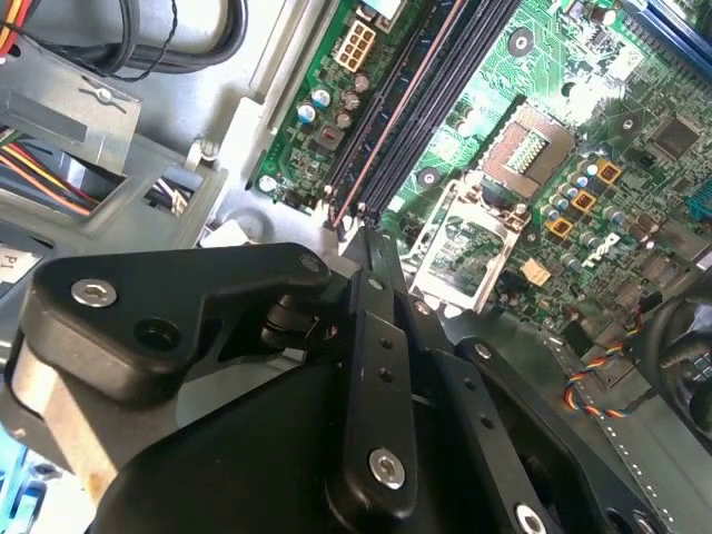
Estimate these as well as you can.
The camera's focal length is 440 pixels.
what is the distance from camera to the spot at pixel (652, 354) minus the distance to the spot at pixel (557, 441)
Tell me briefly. Close to 5.2 in.
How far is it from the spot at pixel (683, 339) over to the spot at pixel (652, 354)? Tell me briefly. Roughly 0.6 in in a straight line.
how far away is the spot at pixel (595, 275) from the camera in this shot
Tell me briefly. The depth is 10.9 in.
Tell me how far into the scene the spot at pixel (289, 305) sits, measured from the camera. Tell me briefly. Close to 4.1 in.
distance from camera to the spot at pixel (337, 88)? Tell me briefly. 8.0 in.
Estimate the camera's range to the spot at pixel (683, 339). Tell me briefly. I'd estimate 8.6 in.
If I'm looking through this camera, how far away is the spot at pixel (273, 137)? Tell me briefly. 8.7 in from the camera.
